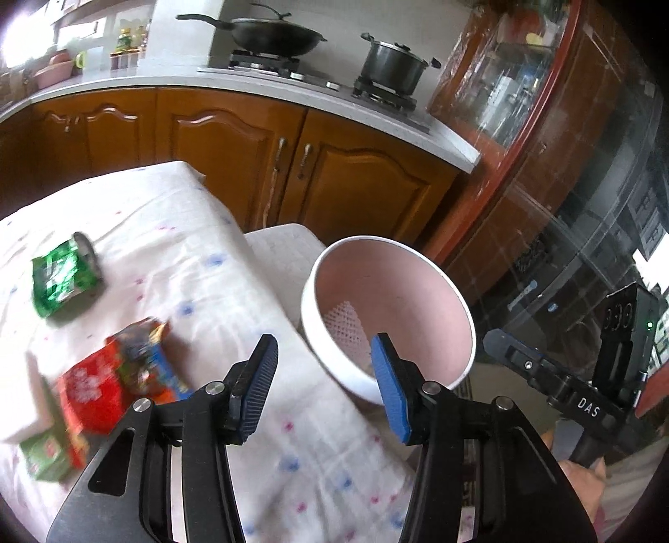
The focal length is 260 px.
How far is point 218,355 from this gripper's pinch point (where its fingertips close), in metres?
0.101

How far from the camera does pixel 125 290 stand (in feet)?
0.615

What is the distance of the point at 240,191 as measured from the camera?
0.727 meters

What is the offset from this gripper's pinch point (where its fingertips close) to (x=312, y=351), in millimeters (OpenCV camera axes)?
(-9, 32, 88)

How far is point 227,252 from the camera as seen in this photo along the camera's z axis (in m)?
0.251

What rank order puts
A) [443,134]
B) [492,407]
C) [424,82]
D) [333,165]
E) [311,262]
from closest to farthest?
1. [492,407]
2. [311,262]
3. [333,165]
4. [443,134]
5. [424,82]

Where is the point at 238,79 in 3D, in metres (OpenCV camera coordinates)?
(-0.210, -0.488, 0.485)

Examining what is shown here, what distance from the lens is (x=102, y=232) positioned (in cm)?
21.3

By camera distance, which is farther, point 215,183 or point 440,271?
point 215,183

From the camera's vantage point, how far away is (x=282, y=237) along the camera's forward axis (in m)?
0.625

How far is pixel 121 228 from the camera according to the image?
22.5 centimetres

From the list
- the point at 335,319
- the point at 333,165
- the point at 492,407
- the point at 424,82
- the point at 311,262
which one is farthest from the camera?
the point at 424,82

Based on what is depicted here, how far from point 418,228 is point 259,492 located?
791 millimetres

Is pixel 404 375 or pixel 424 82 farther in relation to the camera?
pixel 424 82

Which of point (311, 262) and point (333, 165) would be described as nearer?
point (311, 262)

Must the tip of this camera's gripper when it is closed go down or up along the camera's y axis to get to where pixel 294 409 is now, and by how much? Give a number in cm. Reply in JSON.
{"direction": "down", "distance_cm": 6.6}

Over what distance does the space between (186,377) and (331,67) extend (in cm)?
116.9

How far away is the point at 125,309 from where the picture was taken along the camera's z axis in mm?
177

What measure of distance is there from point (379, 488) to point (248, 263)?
0.785 ft

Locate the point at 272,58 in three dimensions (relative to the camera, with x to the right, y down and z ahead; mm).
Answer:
(-164, -715, 618)

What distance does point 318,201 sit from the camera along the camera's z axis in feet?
2.434

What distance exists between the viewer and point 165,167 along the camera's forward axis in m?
0.324

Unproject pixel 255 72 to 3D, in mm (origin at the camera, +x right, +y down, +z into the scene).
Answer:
(-202, -616, 588)

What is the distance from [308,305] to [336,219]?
1.946 ft

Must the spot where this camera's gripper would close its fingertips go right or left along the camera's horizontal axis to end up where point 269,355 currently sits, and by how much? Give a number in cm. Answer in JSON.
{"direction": "left", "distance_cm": 2.2}

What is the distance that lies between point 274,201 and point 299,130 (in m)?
0.236

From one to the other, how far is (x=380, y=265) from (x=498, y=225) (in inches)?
18.66
